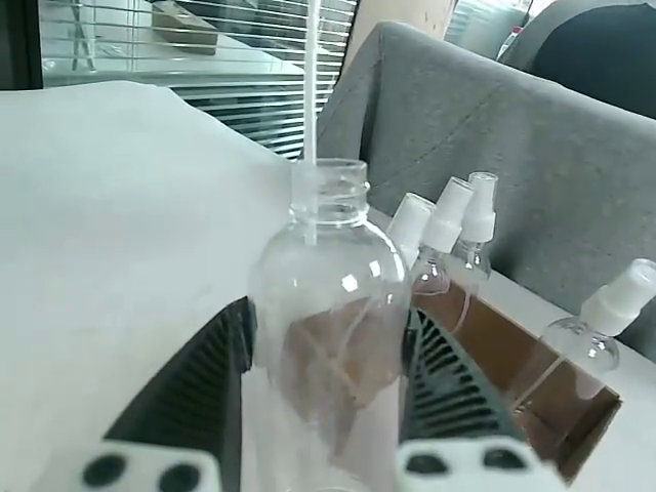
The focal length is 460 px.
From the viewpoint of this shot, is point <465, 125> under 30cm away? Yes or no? No
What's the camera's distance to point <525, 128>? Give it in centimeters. 43.0cm
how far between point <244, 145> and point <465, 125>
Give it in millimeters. 316mm
